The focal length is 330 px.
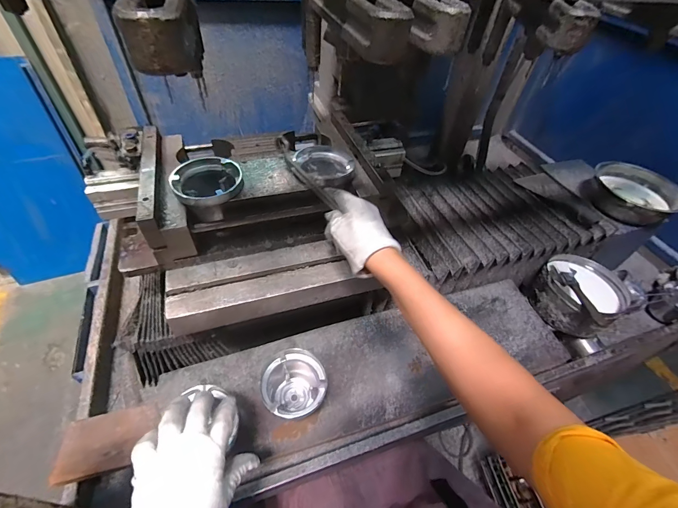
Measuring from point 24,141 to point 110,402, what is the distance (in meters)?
1.006

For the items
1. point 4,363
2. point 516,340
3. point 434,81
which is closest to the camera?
point 516,340

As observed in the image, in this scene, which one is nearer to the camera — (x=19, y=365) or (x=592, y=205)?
(x=592, y=205)

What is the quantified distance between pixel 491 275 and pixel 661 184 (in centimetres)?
47.1

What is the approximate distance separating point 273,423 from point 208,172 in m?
0.383

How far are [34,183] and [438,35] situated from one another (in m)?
1.475

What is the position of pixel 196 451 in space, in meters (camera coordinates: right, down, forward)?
(-0.134, 0.186, 0.307)

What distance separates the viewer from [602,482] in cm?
22.9

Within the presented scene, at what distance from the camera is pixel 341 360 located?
0.560 m

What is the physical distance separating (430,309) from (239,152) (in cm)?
38.9

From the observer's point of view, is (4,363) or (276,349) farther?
(4,363)

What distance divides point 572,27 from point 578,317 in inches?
21.24

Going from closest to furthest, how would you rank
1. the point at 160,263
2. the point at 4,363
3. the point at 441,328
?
1. the point at 441,328
2. the point at 160,263
3. the point at 4,363

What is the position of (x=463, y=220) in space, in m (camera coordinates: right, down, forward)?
(0.262, -0.071, 0.686)

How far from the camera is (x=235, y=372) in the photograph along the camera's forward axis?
53.0 cm

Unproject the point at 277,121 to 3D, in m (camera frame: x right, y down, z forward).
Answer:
(-0.194, -0.418, 1.027)

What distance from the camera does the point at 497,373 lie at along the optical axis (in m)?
0.325

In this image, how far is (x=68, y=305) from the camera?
132.2 cm

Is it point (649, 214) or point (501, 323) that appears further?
point (649, 214)

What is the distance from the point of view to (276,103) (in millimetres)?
987

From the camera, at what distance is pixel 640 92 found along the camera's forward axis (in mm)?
835

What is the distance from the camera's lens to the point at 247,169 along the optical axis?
19.39 inches

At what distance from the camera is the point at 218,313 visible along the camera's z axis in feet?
1.458
